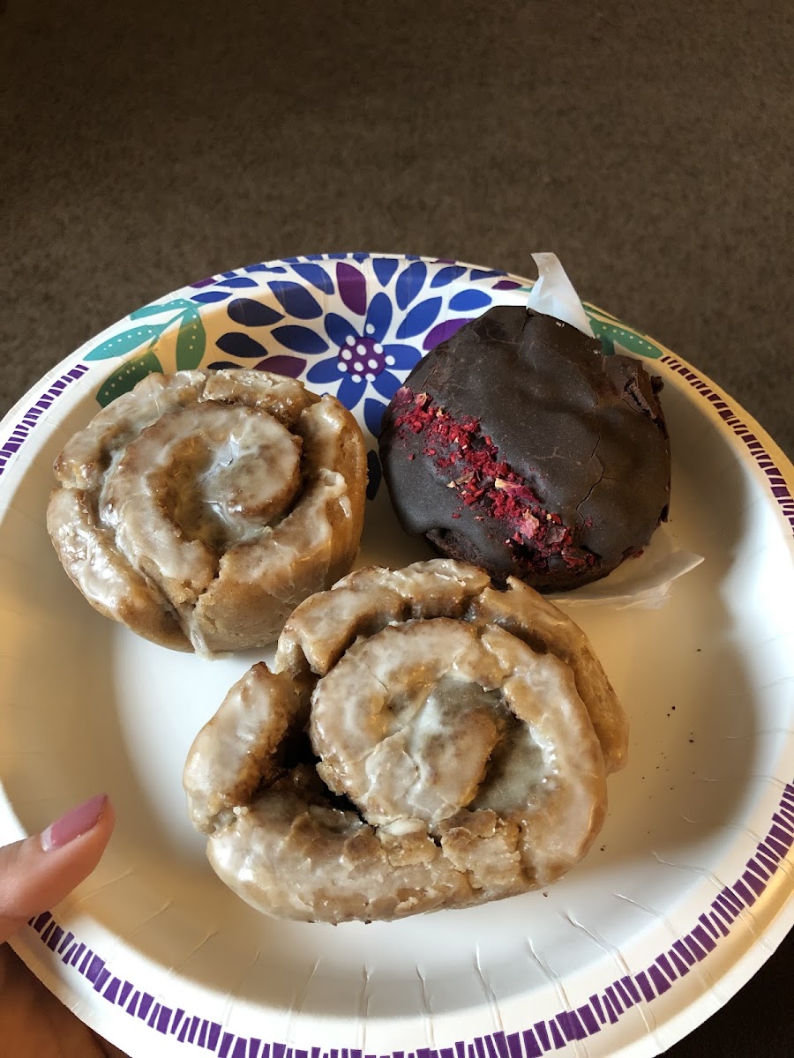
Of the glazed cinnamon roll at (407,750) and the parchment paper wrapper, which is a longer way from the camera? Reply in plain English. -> The parchment paper wrapper lies farther out.
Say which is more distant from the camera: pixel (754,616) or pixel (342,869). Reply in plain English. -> Pixel (754,616) sits farther back.
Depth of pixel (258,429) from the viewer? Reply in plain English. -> Close to 0.319 m.
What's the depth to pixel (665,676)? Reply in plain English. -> Looks like 0.332 m.
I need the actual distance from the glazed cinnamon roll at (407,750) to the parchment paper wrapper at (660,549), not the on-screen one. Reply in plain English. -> Roughly 0.116 m.
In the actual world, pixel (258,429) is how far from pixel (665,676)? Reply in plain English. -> roughly 0.127 m
